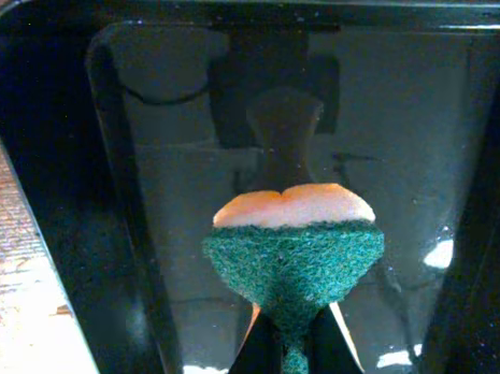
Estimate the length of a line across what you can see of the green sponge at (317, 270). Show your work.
Real size ≈ 3.4 cm
Edge pixels: (260, 306), (381, 232)
Size in pixels = √((381 − 260)² + (306 − 232)²) = 142 px
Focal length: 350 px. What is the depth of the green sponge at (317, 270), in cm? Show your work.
Distance from the camera = focal length × real size ÷ size in pixels = 350 × 3.4 ÷ 142 = 8.4 cm
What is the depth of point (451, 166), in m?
0.156
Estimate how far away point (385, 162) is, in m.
0.153
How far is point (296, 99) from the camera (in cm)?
13.8
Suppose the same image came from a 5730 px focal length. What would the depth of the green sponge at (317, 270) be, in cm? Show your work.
Distance from the camera = focal length × real size ÷ size in pixels = 5730 × 3.4 ÷ 142 = 137.2 cm
